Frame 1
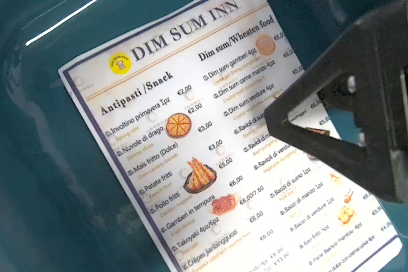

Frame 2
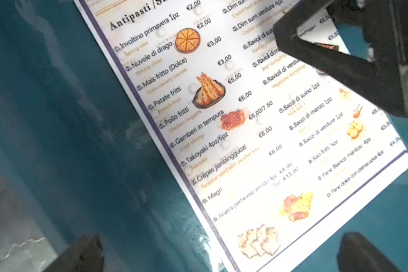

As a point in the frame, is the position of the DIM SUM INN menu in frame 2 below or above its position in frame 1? above
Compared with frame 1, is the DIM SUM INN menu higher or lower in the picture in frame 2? higher
